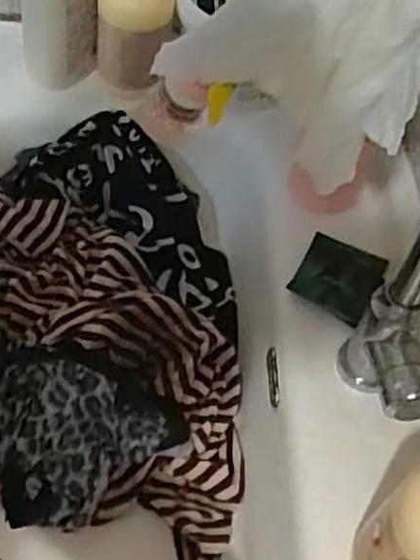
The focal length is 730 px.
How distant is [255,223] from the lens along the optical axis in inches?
30.74

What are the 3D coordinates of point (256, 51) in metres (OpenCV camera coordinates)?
(0.025, -0.125, 0.397)

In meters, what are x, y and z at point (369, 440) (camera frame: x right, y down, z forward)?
(0.118, 0.119, 0.565)

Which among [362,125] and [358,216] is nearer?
[362,125]

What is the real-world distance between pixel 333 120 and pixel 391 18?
0.061 m

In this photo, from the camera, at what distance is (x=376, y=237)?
0.703 metres

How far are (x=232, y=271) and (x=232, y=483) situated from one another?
0.229 metres

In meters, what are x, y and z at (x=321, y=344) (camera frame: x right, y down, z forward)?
(0.091, 0.053, 0.617)

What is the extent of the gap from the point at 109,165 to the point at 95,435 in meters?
0.296

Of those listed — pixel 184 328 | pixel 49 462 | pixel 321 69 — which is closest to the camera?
pixel 321 69

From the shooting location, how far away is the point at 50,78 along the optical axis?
772 mm

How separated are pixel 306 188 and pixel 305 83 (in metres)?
0.337

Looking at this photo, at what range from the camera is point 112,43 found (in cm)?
72.1

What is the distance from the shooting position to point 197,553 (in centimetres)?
60.6

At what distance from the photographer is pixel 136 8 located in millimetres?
685

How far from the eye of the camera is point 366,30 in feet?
1.162

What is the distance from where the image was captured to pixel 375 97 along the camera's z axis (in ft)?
1.231

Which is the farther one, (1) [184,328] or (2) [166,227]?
(2) [166,227]

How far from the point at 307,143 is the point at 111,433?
337 mm

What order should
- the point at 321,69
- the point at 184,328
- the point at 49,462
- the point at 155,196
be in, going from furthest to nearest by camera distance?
1. the point at 155,196
2. the point at 184,328
3. the point at 49,462
4. the point at 321,69

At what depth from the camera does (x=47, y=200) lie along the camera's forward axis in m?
0.754

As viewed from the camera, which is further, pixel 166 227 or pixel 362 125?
pixel 166 227

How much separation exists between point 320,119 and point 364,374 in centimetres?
25.9
